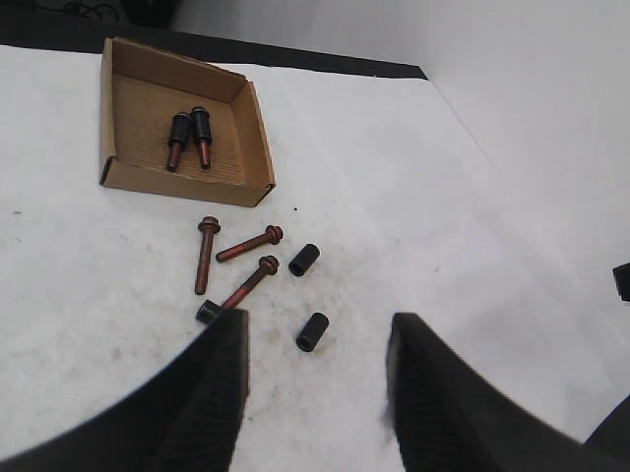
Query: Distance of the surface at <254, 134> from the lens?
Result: 51.9 cm
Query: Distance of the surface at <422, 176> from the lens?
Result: 70.6 cm
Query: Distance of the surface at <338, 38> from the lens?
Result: 107.3 cm
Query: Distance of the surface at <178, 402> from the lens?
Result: 7.5 cm
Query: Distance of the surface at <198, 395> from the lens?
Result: 7.8 cm
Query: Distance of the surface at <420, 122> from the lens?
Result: 79.7 cm
